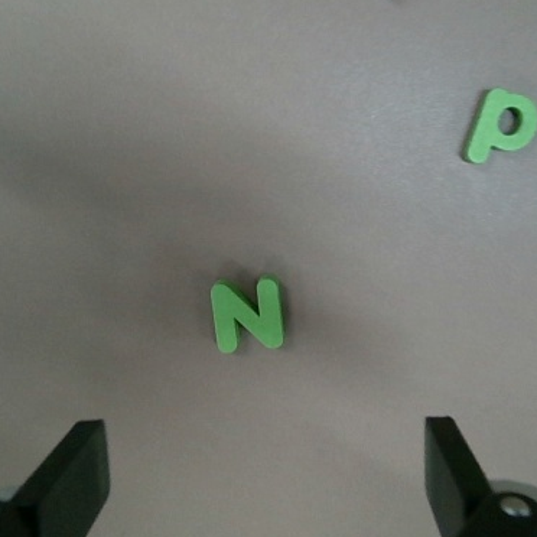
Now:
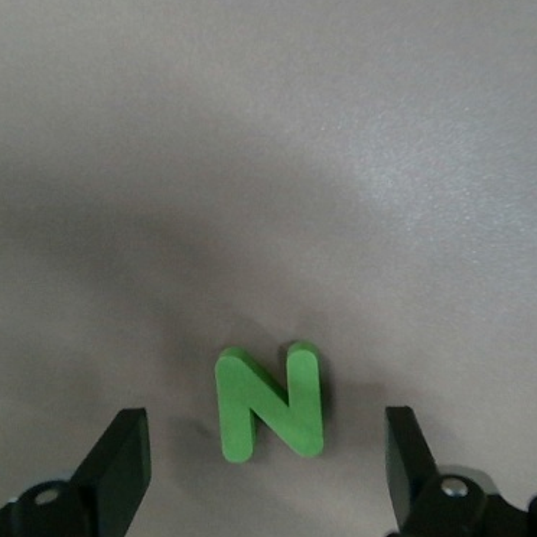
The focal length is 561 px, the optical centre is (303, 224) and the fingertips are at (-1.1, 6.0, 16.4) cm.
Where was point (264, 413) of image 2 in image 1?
[244, 321]
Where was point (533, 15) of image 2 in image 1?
[415, 50]
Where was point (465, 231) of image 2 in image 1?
[374, 198]
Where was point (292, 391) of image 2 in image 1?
[261, 306]
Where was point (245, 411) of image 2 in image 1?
[231, 320]
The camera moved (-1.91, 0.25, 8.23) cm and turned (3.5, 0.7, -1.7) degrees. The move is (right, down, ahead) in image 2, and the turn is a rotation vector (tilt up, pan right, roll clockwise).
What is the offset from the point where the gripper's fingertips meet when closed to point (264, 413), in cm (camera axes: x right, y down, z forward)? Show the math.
In image 1: (244, 321)
Lens distortion: small
With the camera's turn undone = (244, 321) rotated by (-3.5, -0.7, 1.7) degrees = (233, 355)
Parallax in y = 355 - 413 = -58 px
Pixels from centre = 355 - 224 = 131 px
Depth = (focal length × move down - pixels from centre × move ahead) / parallax = (561 × 0.25 - 131 × 8.23) / (-58) = (140.25 - 1078.13) / (-58) = -937.88 / (-58) = 16.2 cm
Right of the camera = (x - centre x) × depth / focal length = (264 - 303) × 16.2 / 561 = -1.1 cm
Down from the camera = (y - centre y) × depth / focal length = (413 - 224) × 16.2 / 561 = 5.5 cm
From the fingertips = (right, down, depth) - fingertips = (-1.1, 5.5, 16.2) - (-1.1, 6.0, 16.4) = (0.0, -0.5, -0.2) cm
Between the fingers? yes
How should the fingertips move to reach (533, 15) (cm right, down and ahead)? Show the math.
In image 1: (415, 50)
Lens distortion: small
With the camera's turn undone = (415, 50) rotated by (-3.5, -0.7, 1.7) degrees = (411, 90)
Parallax in x = 411 - 533 = -122 px
Pixels from centre = 411 - 303 = 108 px
Depth = (focal length × move right - pixels from centre × move ahead) / parallax = (561 × (-1.91) - 108 × 8.23) / (-122) = (-1071.51 - 888.84) / (-122) = -1960.35 / (-122) = 16.1 cm
Right of the camera = (x - centre x) × depth / focal length = (533 - 303) × 16.1 / 561 = 6.6 cm
Down from the camera = (y - centre y) × depth / focal length = (15 - 224) × 16.1 / 561 = -6.0 cm
From the fingertips = (right, down, depth) - fingertips = (6.6, -6.0, 16.1) - (-1.1, 6.0, 16.4) = (7.7, -12.0, -0.3) cm
Between the fingers? no
